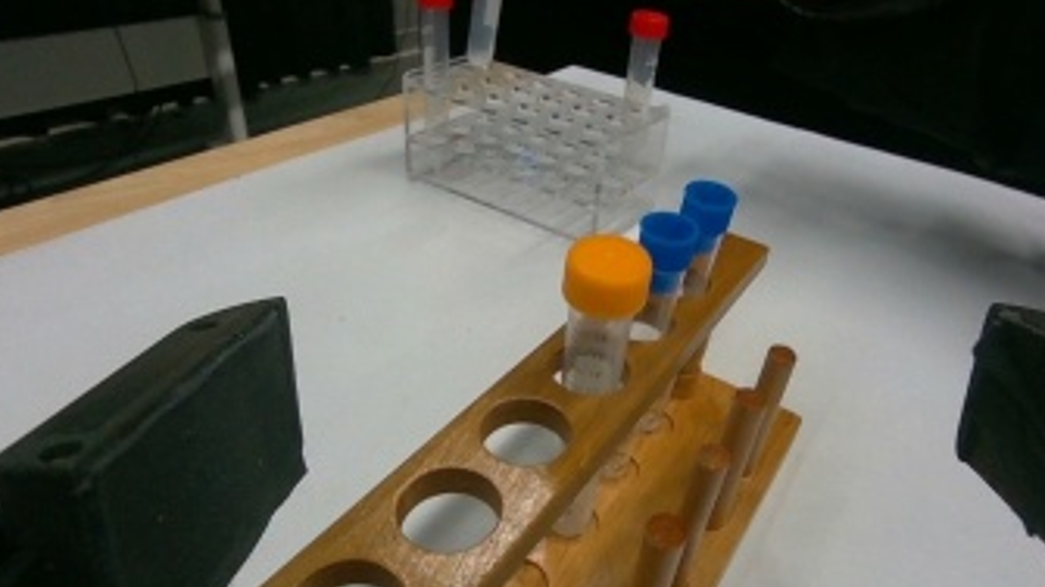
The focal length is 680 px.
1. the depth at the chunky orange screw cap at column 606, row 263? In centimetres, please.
Roughly 15.9 centimetres.
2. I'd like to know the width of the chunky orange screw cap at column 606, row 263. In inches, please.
0.7 inches or so.
